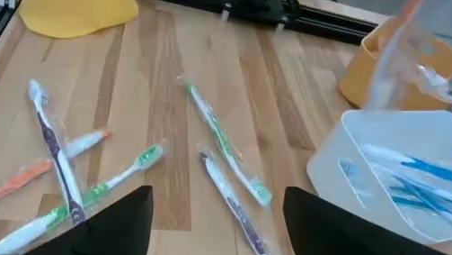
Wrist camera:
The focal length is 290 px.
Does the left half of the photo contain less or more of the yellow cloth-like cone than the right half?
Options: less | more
more
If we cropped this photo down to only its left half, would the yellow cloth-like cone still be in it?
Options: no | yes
yes
